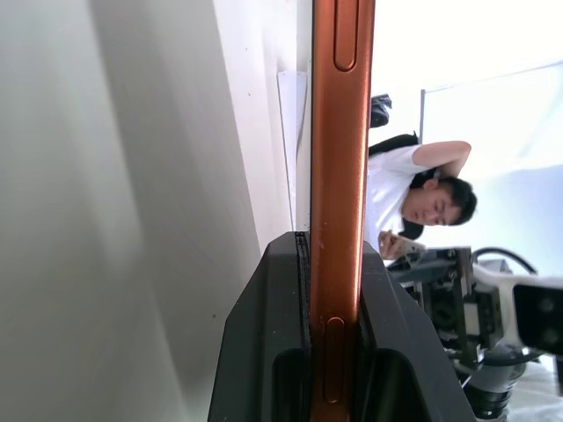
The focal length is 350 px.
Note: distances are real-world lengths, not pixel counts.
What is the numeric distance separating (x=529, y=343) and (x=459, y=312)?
0.144ft

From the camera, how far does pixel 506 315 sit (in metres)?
0.224

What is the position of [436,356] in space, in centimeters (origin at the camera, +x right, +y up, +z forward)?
(2.6, -2.4, 5.7)

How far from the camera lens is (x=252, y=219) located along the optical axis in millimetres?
173

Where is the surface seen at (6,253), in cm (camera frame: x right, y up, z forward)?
(-5.3, -0.8, 6.6)

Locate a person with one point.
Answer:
[414, 198]

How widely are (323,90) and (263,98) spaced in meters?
0.159

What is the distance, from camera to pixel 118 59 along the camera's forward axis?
0.100 m

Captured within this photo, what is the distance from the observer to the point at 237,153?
0.167m

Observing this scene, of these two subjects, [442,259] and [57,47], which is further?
[442,259]

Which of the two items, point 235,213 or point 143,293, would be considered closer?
point 143,293

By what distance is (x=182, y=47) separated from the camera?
135 millimetres

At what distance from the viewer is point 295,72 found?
263mm

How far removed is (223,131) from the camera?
0.157 metres

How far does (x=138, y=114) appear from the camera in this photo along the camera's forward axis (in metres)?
0.105

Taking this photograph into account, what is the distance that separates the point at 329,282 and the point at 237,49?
0.522 feet

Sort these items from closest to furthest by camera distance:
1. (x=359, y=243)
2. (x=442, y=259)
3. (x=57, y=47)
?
(x=359, y=243)
(x=57, y=47)
(x=442, y=259)

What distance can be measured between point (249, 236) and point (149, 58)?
8.6cm
